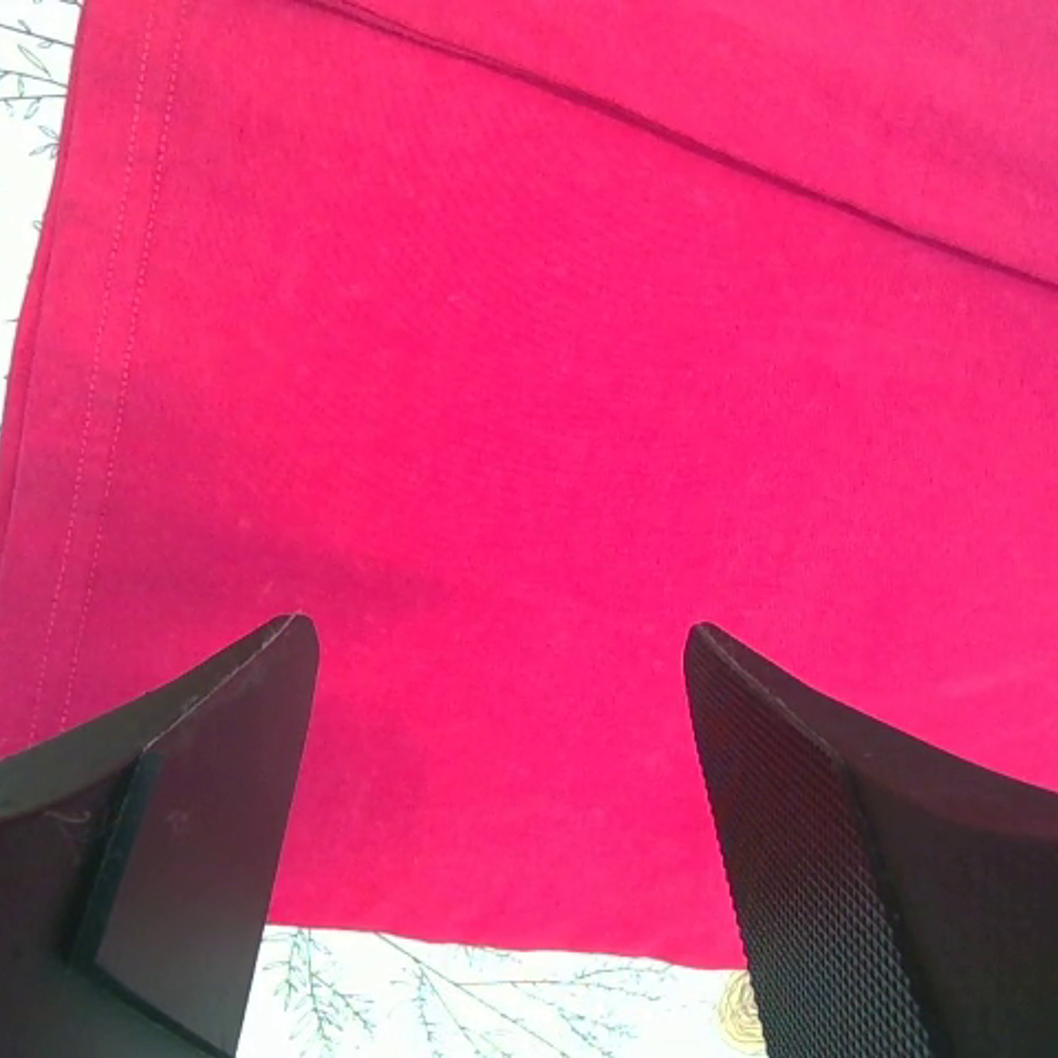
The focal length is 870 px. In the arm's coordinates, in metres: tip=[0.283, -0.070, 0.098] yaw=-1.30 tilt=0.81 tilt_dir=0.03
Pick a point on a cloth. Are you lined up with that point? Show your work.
Cloth: at (554, 336)
Going straight down, the gripper lands at: (420, 577)
Error right in the image ≈ 0.034 m
Error up in the image ≈ 0.062 m
Image right, in the arm's axes = (cos(yaw), sin(yaw)) = (cos(-1.30), sin(-1.30)) = (0.267, -0.964)
Image up, in the arm's axes = (-sin(yaw), cos(yaw)) = (0.964, 0.267)
Move = error right * image right + error up * image up = 0.034 * (0.267, -0.964) + 0.062 * (0.964, 0.267) = (0.069, -0.016) m
New position = tip + move = (0.283, -0.070) + (0.069, -0.016) = (0.352, -0.086) m
Length of the move = sqrt(0.069^2 + (-0.016)^2) = 0.071 m
Lined up (within 0.02 m)? 0.071 >= 0.02, so no
